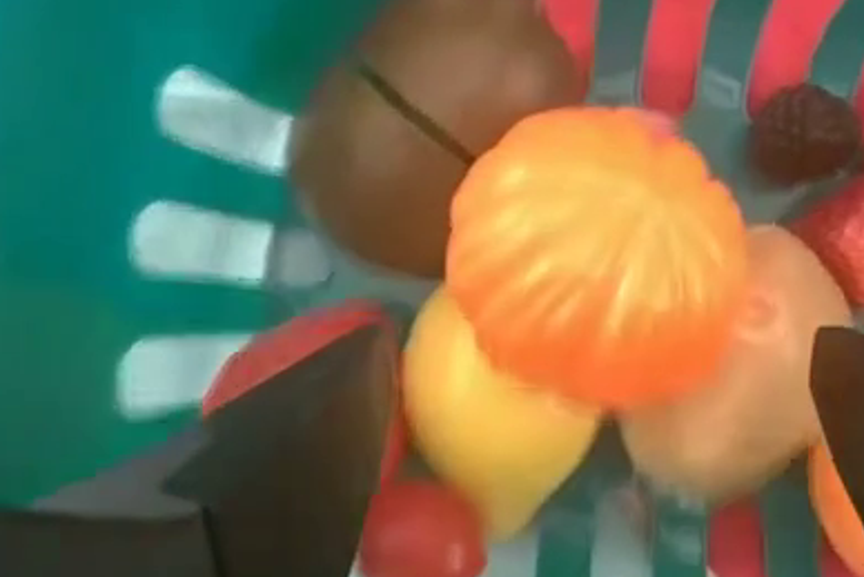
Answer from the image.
- Starting from the middle of the photo, should the arm slide right or left to touch the orange toy pumpkin at 595,261?
= right
- Which side should I shove the orange toy pumpkin at 595,261 from, right or left, so it slides out of the frame across the more distant side edge?
= right
